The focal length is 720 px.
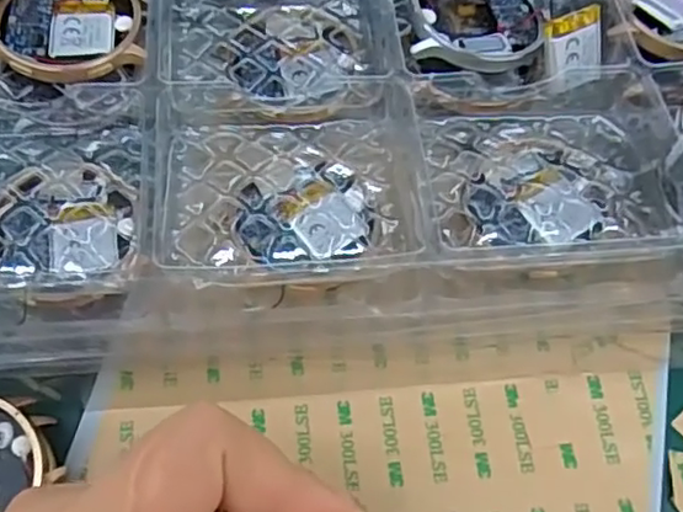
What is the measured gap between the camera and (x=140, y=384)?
0.712 feet

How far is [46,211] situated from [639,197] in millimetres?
160

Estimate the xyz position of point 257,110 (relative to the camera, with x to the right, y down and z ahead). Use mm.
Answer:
(-25, -44, 214)

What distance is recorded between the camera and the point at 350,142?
21.1cm

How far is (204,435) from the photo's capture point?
0.480 ft

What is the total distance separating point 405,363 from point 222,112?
96mm

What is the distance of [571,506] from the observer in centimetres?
21.8

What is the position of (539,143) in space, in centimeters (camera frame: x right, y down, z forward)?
(5.8, -3.3, 21.6)

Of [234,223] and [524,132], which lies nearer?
[234,223]

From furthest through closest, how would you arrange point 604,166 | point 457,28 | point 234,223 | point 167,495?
point 457,28 > point 604,166 > point 234,223 > point 167,495

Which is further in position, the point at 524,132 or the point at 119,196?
the point at 524,132

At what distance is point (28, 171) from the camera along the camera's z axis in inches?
7.59

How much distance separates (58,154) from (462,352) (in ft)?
0.446

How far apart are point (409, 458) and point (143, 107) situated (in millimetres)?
131

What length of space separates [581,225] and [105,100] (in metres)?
0.139

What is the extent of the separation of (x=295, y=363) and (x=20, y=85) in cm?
11.9

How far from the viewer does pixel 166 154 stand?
7.99 inches

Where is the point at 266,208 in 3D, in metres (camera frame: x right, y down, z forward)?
(-0.021, -0.013, 0.194)

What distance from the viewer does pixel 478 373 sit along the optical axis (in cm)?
23.1

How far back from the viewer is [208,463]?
0.479 feet

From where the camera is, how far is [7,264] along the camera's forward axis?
17.9 centimetres

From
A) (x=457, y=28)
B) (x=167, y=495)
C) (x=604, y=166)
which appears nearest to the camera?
(x=167, y=495)

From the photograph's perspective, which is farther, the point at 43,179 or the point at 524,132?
the point at 524,132
